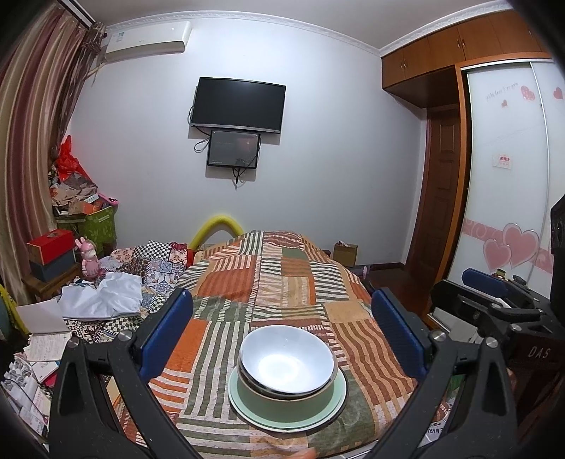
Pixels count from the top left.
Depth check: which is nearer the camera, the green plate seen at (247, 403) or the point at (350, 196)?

The green plate seen at (247, 403).

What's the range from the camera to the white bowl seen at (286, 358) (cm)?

32.6 cm from the camera.

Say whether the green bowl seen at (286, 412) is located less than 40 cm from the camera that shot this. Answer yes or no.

Yes

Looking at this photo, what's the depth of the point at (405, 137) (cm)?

It's roughly 201.9 cm from the lens.

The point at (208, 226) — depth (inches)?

Its depth is about 68.0 in.

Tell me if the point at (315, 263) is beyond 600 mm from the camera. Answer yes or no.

Yes

